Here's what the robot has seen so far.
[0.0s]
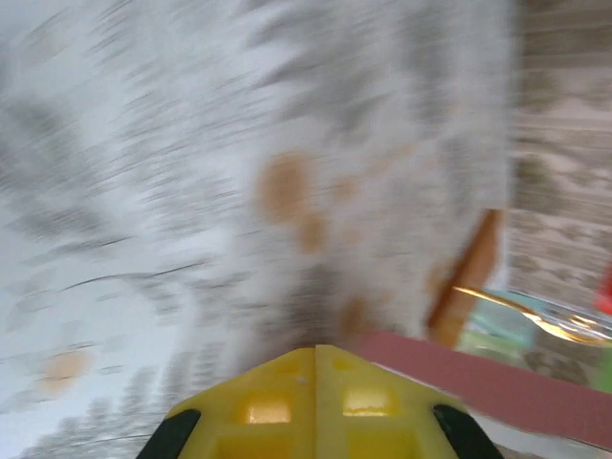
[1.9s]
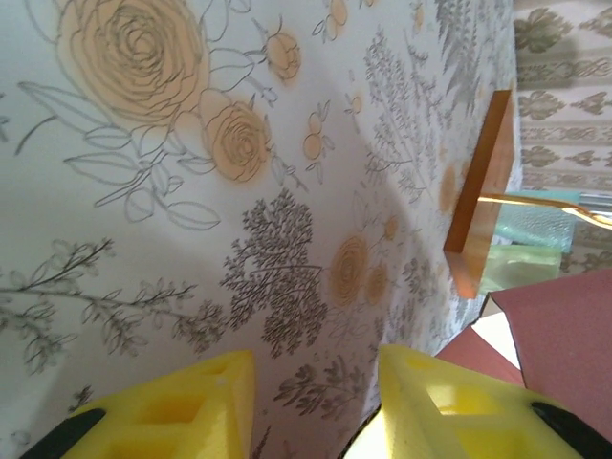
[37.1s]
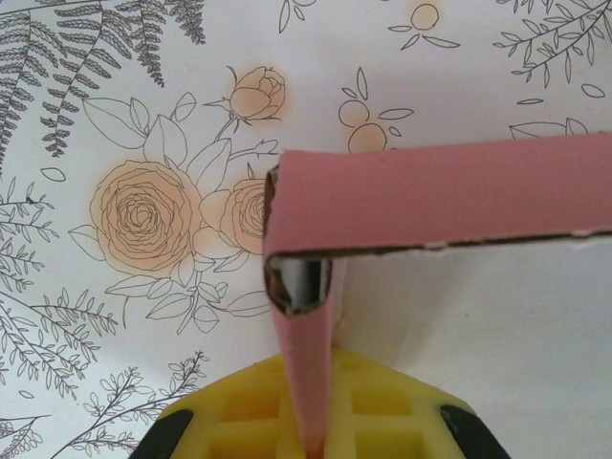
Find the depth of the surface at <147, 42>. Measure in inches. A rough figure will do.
~5 inches
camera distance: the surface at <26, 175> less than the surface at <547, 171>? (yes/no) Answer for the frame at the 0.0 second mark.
Yes
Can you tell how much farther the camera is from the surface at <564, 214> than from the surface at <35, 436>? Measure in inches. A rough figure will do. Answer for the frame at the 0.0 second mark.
~19 inches
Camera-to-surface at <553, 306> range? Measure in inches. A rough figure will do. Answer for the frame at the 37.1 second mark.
~5 inches
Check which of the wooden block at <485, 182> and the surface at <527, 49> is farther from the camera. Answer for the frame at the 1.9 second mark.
The surface at <527, 49>
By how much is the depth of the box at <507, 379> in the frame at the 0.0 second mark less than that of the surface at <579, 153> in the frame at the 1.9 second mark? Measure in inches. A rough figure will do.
18 inches
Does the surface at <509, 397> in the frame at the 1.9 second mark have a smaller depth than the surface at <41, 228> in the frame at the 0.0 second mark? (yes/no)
Yes
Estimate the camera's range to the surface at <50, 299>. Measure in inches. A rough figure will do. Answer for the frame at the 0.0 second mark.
~5 inches
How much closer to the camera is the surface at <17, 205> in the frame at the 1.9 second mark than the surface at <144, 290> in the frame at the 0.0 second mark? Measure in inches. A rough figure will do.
3 inches
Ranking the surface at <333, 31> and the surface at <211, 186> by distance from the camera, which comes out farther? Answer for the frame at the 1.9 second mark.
The surface at <333, 31>
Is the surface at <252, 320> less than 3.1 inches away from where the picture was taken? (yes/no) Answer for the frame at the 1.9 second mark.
No
